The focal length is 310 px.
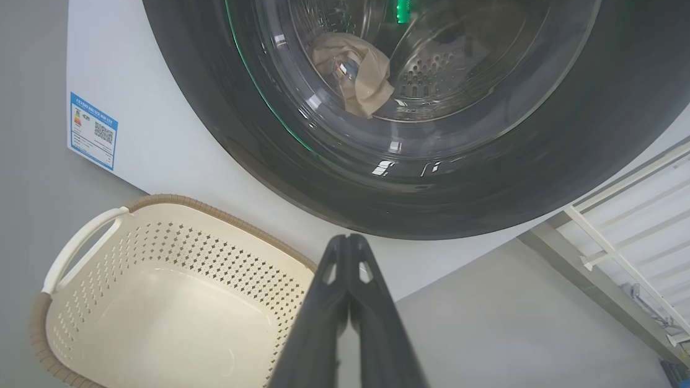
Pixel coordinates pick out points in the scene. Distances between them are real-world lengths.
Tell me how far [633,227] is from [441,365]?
1.216m

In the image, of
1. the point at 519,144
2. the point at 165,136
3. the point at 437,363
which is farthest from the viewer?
the point at 437,363

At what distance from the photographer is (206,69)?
0.939 ft

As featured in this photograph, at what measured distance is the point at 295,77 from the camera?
0.327 meters

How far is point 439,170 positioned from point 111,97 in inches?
16.05

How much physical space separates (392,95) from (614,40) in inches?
8.90

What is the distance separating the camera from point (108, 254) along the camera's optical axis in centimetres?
35.9

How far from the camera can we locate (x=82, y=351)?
1.174 ft

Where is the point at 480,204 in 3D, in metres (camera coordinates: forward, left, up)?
(0.325, -0.148, -0.011)

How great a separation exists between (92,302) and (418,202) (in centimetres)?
40.5

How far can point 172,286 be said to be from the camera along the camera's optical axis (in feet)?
1.517

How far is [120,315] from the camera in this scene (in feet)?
1.333

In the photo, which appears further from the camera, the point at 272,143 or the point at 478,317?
the point at 478,317

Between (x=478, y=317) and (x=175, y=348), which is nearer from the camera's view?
(x=175, y=348)

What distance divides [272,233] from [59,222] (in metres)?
0.289

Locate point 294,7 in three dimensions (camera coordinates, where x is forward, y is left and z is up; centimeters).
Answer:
(33.7, 5.6, 21.1)

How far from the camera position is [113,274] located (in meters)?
0.393

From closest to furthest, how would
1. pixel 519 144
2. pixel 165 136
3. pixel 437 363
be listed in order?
pixel 519 144, pixel 165 136, pixel 437 363

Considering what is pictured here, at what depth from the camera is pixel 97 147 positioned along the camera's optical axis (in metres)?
0.444

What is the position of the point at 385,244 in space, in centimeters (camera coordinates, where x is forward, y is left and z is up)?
(45.8, -6.3, -7.7)

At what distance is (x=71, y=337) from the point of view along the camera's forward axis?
343 mm

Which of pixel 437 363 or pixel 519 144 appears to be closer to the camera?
pixel 519 144

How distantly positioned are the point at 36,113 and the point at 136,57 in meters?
0.304
